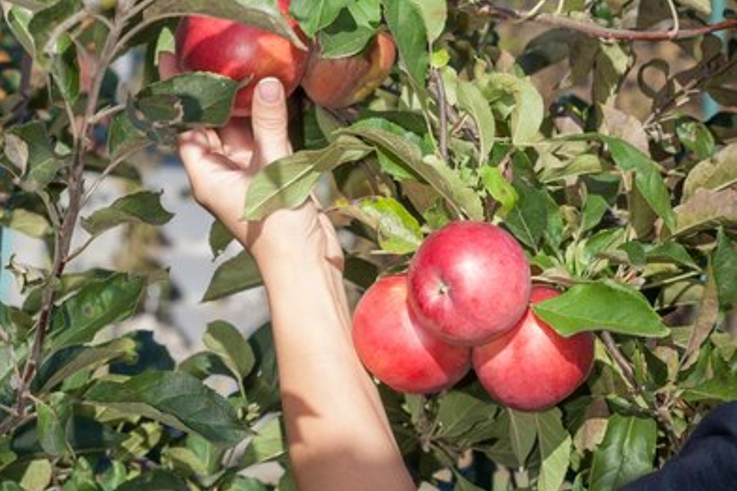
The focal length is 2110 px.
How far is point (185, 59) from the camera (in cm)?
127.1
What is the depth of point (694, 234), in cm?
129.6
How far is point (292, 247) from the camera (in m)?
1.241
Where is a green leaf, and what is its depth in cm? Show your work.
Position in the image: (172, 403)
Edge pixels: (96, 382), (243, 427)
Size in the image = sqrt((243 - 96)^2 + (427 - 382)^2) = 154 px
Actual size ≈ 8.8 cm
Depth = focal length * actual size / size in the image = 2110 * 8.8 / 154 = 120.6 cm
